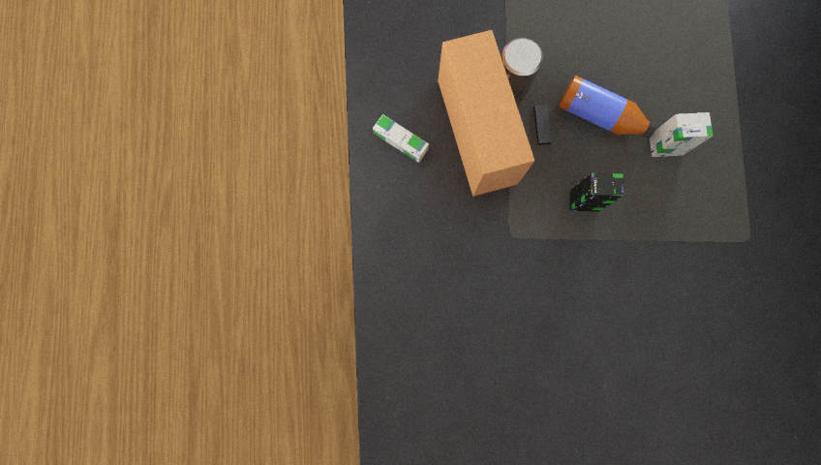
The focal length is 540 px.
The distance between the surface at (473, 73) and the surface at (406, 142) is 0.171 m.
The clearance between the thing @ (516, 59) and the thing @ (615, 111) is 0.061 m.
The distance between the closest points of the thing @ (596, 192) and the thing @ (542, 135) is 0.092 m.
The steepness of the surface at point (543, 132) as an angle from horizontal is 1 deg.
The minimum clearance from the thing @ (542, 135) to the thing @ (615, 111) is 0.019 m.
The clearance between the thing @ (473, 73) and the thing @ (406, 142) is 0.052 m.
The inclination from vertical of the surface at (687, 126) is 90 deg.
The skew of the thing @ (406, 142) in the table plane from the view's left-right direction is 34 deg.
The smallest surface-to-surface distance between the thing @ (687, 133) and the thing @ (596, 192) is 0.119 m.
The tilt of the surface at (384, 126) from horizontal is 0 deg.
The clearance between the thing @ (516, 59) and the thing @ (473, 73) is 0.007 m.
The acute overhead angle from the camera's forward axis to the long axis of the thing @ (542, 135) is 5 deg.
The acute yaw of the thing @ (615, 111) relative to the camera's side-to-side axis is 27 deg.
